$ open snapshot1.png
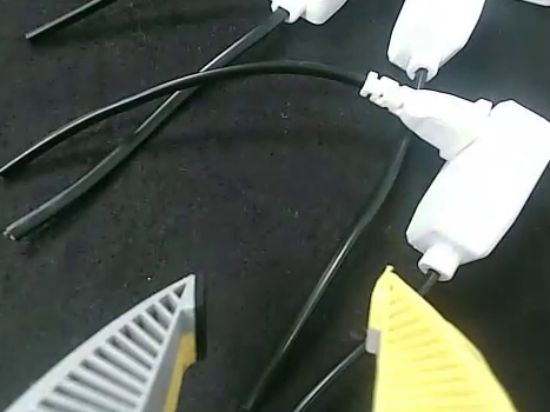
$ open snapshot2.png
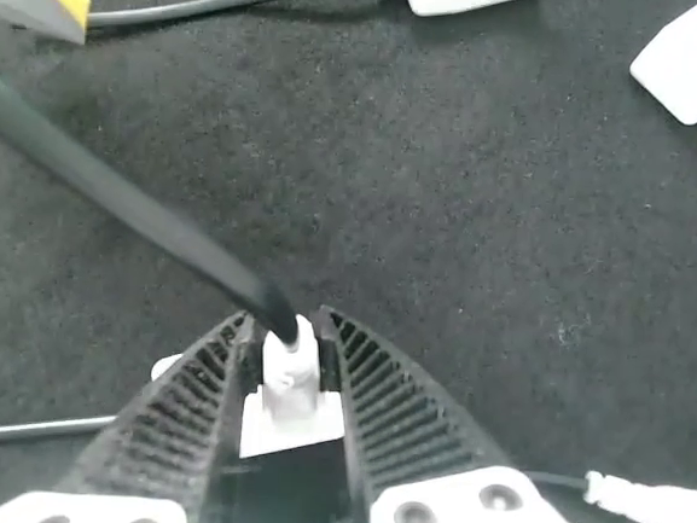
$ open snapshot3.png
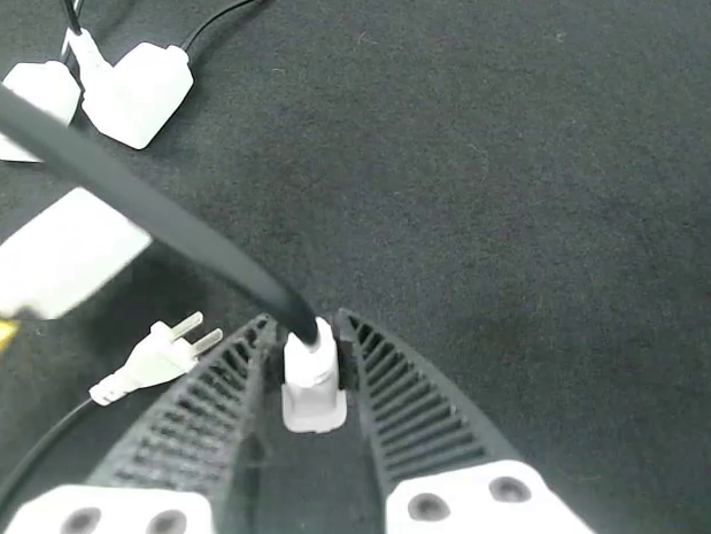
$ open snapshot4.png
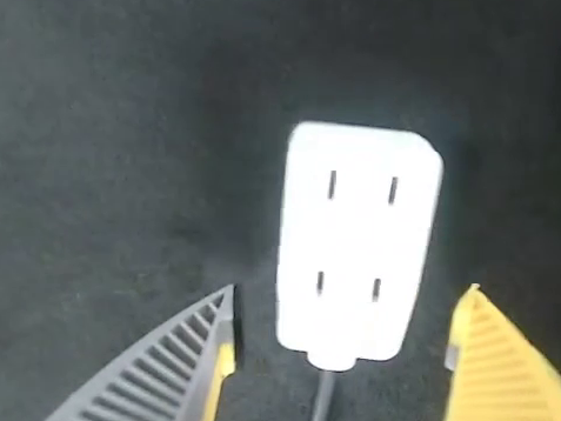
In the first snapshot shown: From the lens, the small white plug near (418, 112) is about 6.9 in away.
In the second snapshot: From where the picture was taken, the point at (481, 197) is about 6.9 in away.
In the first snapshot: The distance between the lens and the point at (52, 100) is 7.3 in.
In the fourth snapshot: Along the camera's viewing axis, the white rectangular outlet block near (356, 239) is 4.2 in out.
